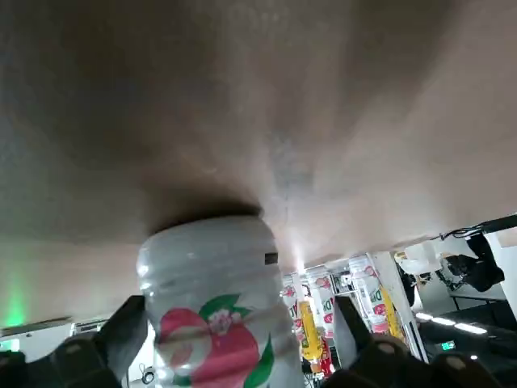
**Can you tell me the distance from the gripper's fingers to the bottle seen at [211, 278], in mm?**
49

